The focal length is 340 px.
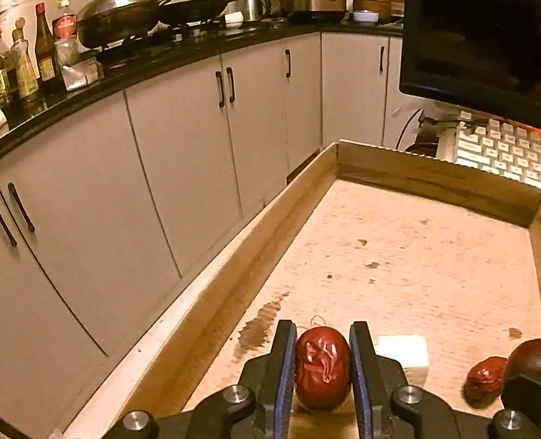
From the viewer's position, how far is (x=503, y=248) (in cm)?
21.5

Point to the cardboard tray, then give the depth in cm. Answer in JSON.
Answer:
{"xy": [436, 170], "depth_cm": 26.0}

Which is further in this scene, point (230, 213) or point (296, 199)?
point (230, 213)

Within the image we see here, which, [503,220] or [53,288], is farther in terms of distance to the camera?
[53,288]

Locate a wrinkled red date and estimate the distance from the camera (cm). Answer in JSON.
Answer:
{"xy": [323, 368], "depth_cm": 9.7}

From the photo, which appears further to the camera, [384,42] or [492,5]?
[384,42]

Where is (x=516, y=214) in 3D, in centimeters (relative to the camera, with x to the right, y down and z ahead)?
(21.2, -0.8, 23.5)

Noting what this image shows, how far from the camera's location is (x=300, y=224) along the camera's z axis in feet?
0.817

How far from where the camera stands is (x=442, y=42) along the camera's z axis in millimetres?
320

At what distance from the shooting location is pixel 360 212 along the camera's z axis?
26.2 cm

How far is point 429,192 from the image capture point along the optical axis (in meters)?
0.273

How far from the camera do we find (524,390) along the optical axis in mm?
74

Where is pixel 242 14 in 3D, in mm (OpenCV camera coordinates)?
(-179, -1049, 1488)

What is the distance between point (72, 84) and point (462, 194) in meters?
0.802

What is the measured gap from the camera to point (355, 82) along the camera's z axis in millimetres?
1494

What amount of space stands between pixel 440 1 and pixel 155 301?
1035mm

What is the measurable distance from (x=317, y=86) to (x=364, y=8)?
48.0 centimetres

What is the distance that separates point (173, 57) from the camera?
2.693ft

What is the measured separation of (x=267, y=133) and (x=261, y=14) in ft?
2.514
